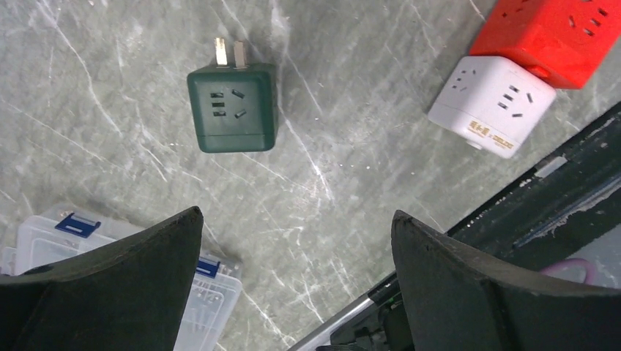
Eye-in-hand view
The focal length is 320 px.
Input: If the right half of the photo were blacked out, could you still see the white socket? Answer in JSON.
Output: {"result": "no"}
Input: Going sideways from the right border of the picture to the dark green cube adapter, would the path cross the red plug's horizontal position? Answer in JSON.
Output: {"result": "yes"}
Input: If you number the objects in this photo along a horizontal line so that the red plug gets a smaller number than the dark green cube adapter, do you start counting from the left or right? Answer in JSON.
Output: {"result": "right"}
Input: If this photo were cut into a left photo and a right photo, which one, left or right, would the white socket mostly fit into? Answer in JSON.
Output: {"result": "right"}
